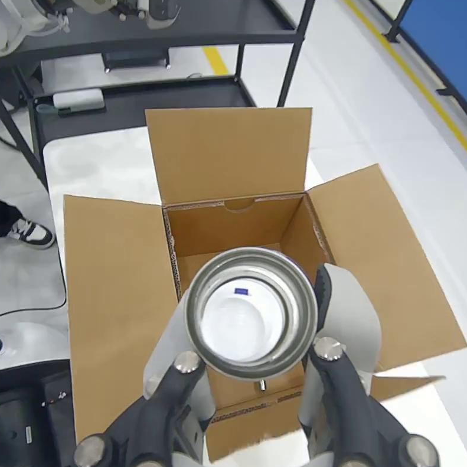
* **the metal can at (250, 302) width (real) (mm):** 44
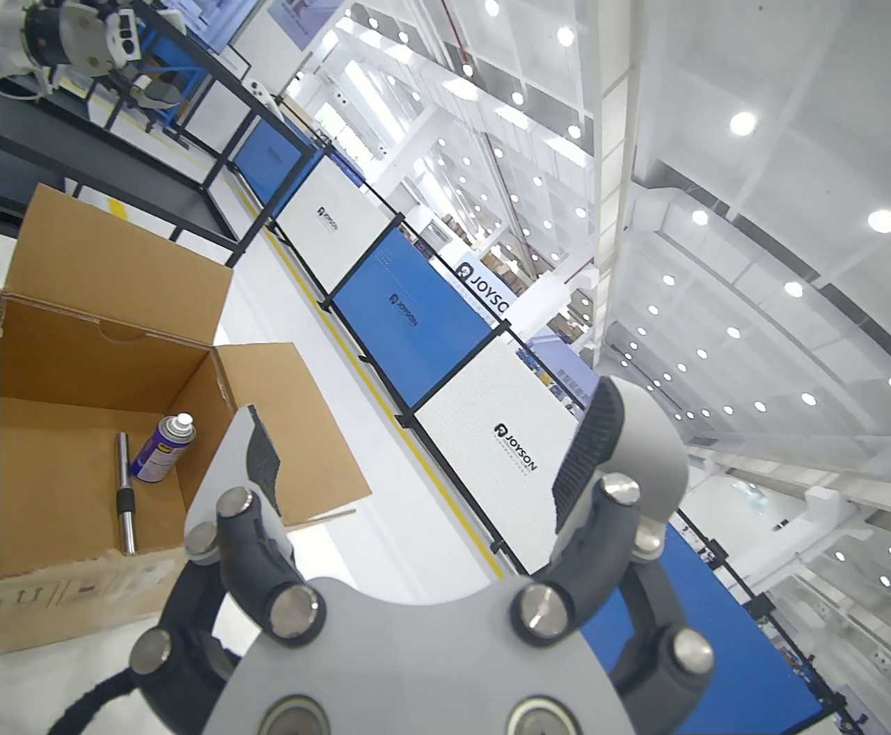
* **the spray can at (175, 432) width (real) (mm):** 42
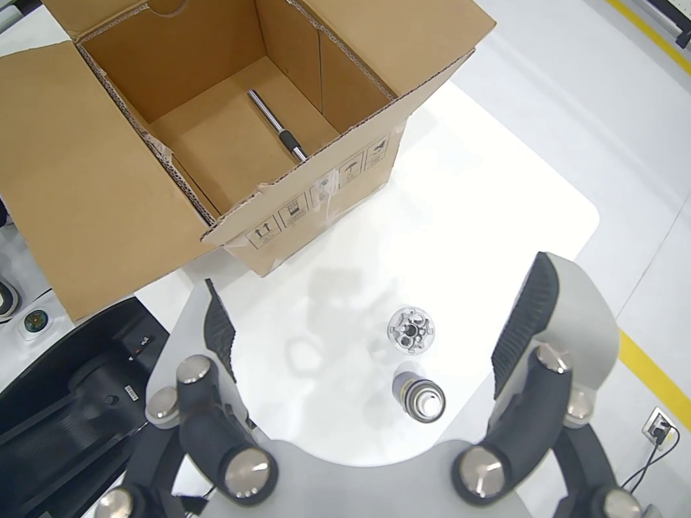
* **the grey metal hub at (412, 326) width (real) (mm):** 58
